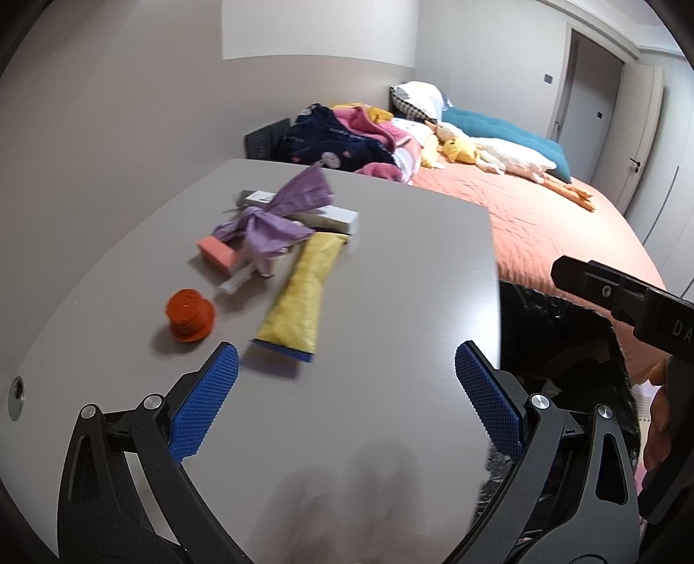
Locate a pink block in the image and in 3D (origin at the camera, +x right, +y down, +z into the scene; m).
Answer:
(217, 255), at (-0.131, -0.021, 0.244)

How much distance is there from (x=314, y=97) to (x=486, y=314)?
76.5cm

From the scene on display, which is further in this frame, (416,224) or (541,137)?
(541,137)

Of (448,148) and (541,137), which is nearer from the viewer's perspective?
(448,148)

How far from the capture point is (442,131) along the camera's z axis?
138.0 centimetres

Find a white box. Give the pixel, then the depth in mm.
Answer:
[334, 216], 280 mm

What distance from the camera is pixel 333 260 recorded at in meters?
0.251

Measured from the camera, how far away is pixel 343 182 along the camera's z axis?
39.5 cm

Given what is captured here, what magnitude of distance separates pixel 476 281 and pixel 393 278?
91 millimetres

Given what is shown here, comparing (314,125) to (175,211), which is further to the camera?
(314,125)

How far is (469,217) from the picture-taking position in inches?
13.71

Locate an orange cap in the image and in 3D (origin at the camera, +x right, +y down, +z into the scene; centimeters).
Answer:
(190, 316), at (-12.1, 3.0, 17.7)

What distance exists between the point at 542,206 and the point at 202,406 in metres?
1.419

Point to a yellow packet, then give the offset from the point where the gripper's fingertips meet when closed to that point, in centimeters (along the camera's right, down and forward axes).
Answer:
(302,295), offset (-3.6, -2.0, 7.4)

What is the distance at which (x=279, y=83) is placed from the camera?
50.6cm

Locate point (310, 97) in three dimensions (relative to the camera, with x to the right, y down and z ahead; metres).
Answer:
(-0.114, -0.522, 0.653)

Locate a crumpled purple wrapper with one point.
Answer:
(278,217)

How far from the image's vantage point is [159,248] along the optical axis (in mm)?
278

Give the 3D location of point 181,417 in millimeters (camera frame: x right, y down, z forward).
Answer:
(-50, 42, 61)

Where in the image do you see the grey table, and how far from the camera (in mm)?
(391, 304), 235 mm

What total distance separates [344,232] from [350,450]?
0.207 meters

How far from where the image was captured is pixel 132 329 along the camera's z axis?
0.193 meters

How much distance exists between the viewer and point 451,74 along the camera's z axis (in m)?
1.972
